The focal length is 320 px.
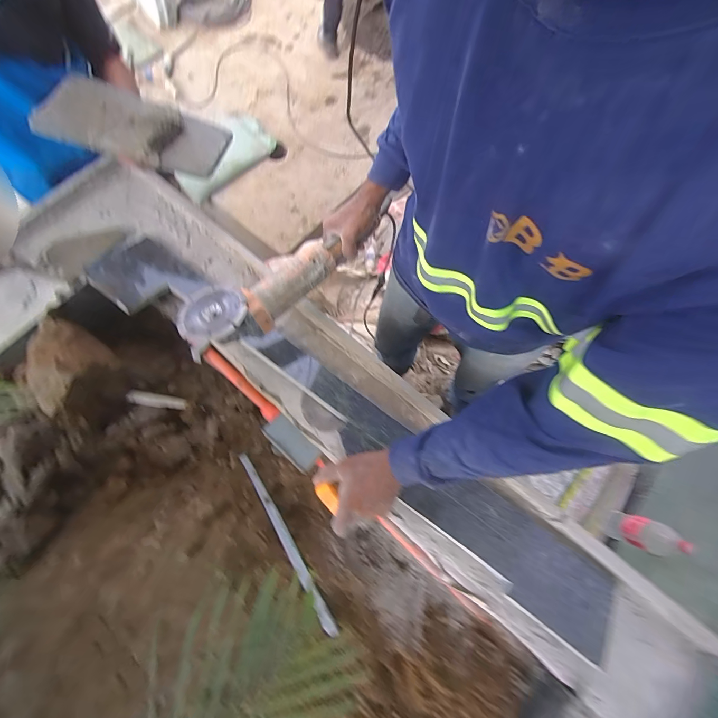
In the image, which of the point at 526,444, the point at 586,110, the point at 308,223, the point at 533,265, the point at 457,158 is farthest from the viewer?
the point at 308,223

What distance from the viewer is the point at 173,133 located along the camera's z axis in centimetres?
59.0

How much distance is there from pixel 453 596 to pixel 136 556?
1.893ft

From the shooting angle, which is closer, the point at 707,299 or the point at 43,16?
the point at 707,299

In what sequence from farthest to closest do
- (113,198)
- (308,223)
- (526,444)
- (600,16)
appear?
(308,223) → (113,198) → (526,444) → (600,16)

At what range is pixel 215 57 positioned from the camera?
2.044m

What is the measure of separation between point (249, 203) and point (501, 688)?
2136 millimetres

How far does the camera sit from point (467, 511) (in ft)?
1.784

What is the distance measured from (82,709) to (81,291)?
0.661 meters

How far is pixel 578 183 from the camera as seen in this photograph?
178 mm

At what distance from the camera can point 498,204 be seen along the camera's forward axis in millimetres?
230

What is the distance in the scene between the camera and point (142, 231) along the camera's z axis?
70.3 centimetres

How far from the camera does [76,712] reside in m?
0.409

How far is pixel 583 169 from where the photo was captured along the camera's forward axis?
0.561 ft

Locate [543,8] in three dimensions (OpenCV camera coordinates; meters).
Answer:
(0.080, -0.152, 0.140)

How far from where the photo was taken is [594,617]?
0.508 m

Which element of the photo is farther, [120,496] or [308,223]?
[308,223]

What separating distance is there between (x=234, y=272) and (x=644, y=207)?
2.211 feet

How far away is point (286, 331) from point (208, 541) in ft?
1.376

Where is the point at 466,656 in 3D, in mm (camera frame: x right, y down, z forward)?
(191, 528, 570)

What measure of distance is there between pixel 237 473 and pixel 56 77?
810mm

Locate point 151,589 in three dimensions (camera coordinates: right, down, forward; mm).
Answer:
(-340, 378, 526)

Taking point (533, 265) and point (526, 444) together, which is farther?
point (526, 444)
